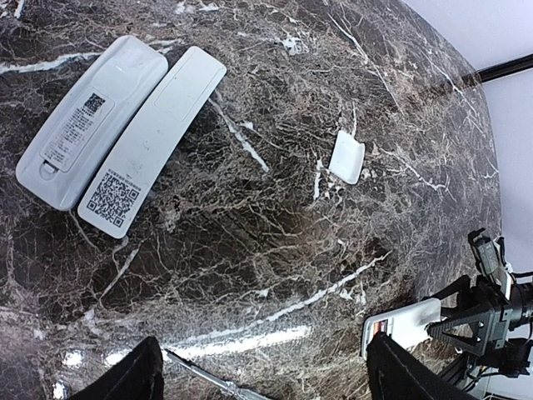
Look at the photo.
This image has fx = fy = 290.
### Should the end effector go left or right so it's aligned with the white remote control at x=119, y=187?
Left, no doubt.

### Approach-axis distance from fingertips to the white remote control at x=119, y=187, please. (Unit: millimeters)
The white remote control at x=119, y=187 is 89 mm ahead.

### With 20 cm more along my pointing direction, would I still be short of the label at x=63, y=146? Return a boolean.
false

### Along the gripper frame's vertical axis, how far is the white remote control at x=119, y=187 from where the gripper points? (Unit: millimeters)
The gripper should go 28 mm up.

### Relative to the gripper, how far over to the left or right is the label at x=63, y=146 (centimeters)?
About 12.3 cm to the left.

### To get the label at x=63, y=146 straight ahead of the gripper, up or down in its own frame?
Move up.

